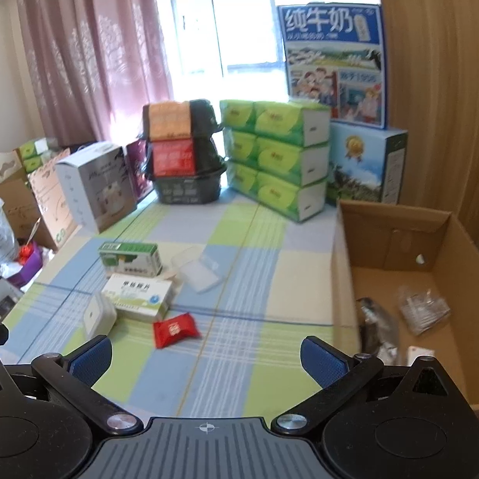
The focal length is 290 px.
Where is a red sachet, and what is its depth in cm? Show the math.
Position in the image: (175, 330)
Edges: (153, 337), (196, 323)
Size in pixels = √((196 − 153)² + (337 − 323)²) = 45 px
True size ≈ 6.6 cm
Distance from the camera = focal length × true size / size in pixels = 290 × 6.6 / 45 = 42.5 cm
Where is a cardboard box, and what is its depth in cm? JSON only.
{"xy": [448, 241], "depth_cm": 35.8}
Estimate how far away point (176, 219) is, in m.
0.68
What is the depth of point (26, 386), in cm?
7.3
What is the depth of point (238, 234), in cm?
59.9
